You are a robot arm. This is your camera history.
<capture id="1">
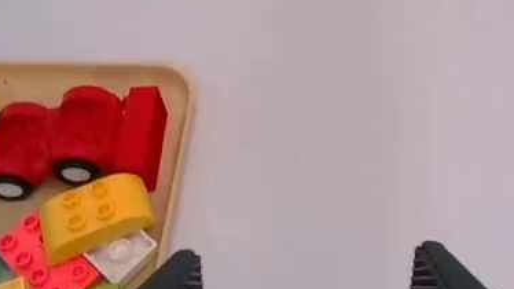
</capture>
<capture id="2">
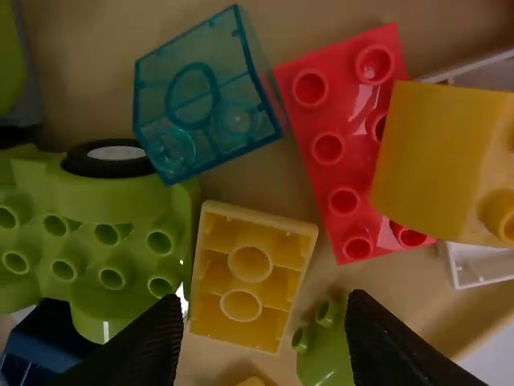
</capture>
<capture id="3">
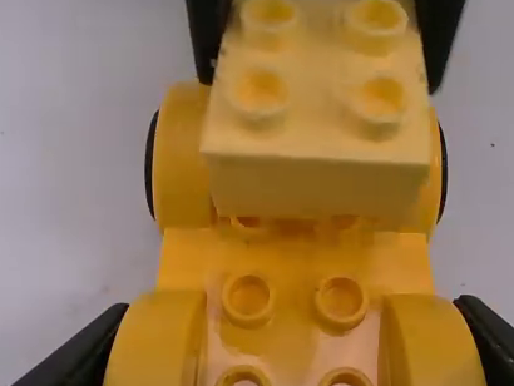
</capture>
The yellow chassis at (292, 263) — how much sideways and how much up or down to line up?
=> left: 0.0 cm, up: 1.3 cm
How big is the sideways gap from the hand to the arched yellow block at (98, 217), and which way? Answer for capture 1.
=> left: 11.7 cm
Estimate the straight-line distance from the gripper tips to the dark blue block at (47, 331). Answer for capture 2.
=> roughly 7.0 cm
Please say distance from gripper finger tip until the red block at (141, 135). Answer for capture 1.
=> roughly 27.0 cm
